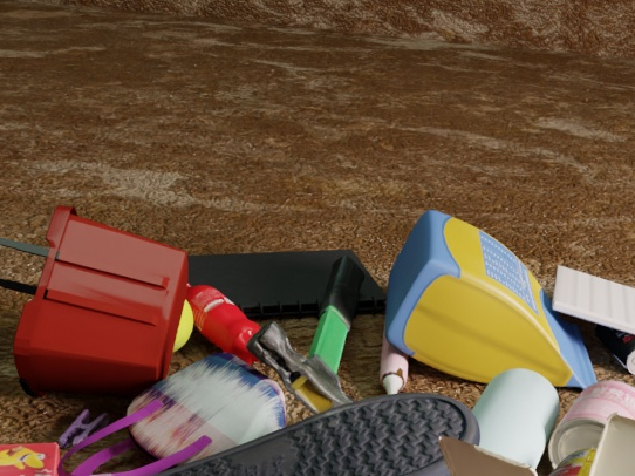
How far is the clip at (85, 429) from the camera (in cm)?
86.4
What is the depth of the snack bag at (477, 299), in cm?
103.6
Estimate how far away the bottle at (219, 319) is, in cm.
102.4
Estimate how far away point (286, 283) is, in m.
1.15
